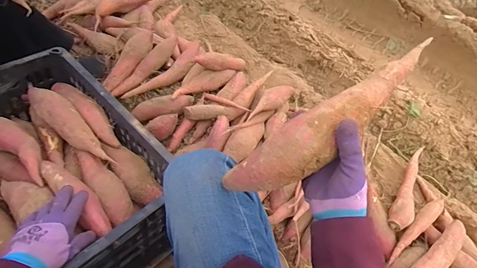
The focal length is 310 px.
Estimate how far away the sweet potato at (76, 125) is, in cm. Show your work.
Opposite edges: (30, 86), (113, 163)
Physical size ≈ 23.3 cm
Size in the image = √((113 − 30)² + (163 − 86)²) = 113 px
Depth = focal length × physical size / size in the image = 310 × 23.3 / 113 = 63.9 cm
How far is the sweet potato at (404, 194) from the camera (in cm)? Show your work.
Opposite edges: (415, 151), (404, 228)
Physical size ≈ 19.2 cm
Size in the image = √((415 − 404)² + (228 − 151)²) = 78 px
Depth = focal length × physical size / size in the image = 310 × 19.2 / 78 = 76.3 cm
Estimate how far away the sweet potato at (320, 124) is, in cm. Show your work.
Opposite edges: (222, 182), (414, 68)
Physical size ≈ 25.8 cm
Size in the image = √((414 − 222)² + (182 − 68)²) = 223 px
Depth = focal length × physical size / size in the image = 310 × 25.8 / 223 = 35.9 cm
